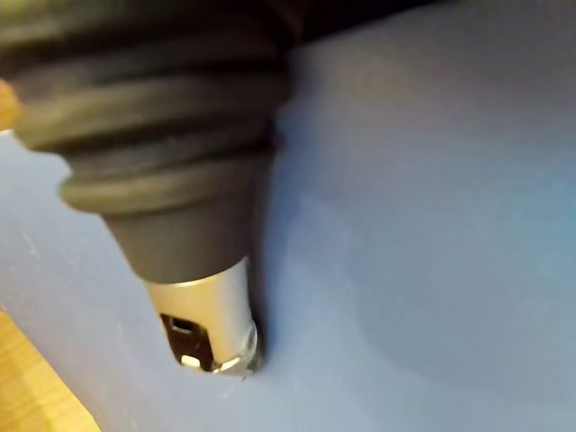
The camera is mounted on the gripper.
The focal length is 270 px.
point (314, 290) observed depth: 112 millimetres
point (240, 380) camera depth: 160 millimetres
range to point (526, 312): 80 millimetres
depth order point (337, 278) vs point (515, 76) - farther: point (337, 278)
point (387, 49) camera range: 73 millimetres
point (388, 69) observed depth: 74 millimetres
